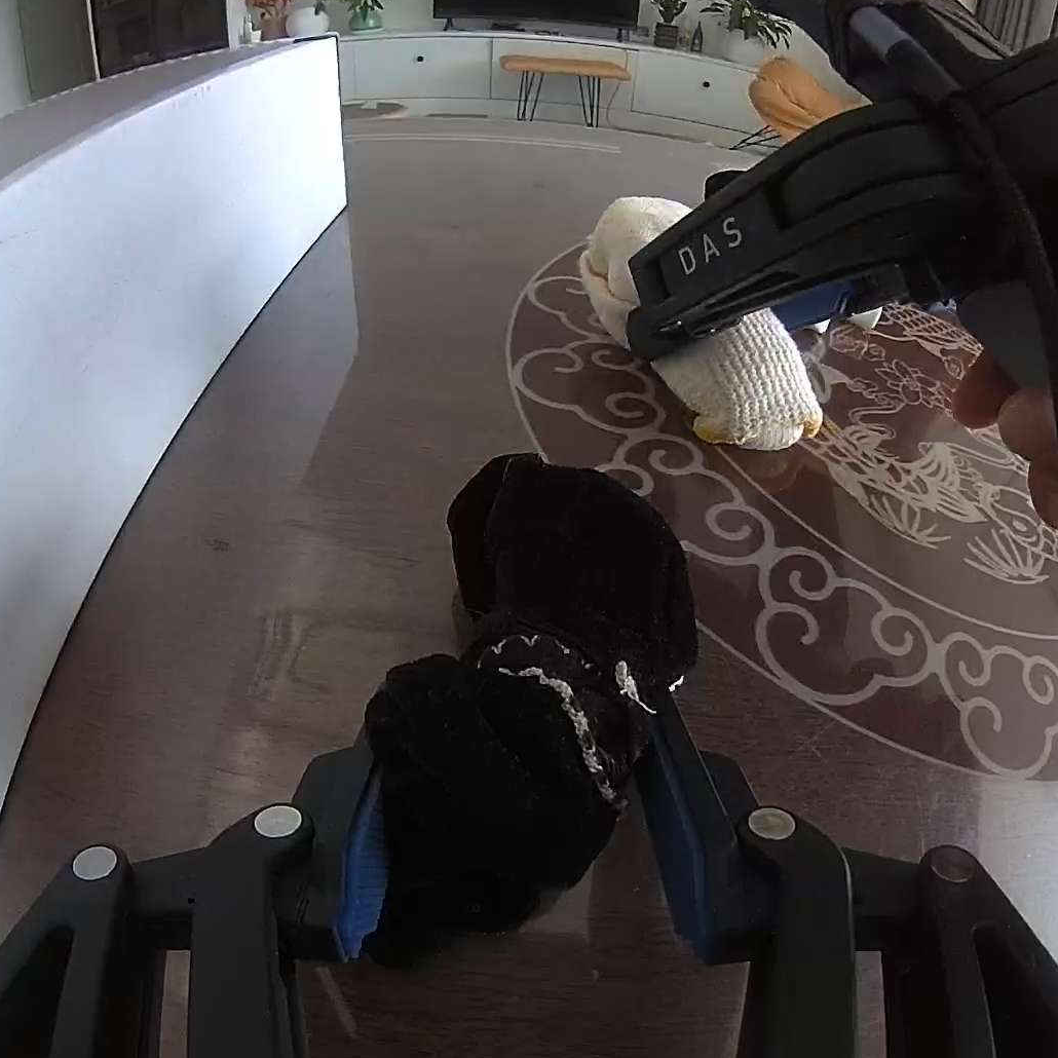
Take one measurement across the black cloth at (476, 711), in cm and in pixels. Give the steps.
Real size ≈ 4.2 cm
Edge pixels: (387, 674), (628, 774)
Apparent size = √((628 - 387)² + (774 - 674)²) = 261 px
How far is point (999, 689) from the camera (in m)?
0.138
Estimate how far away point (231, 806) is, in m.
0.114
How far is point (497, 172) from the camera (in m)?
0.351
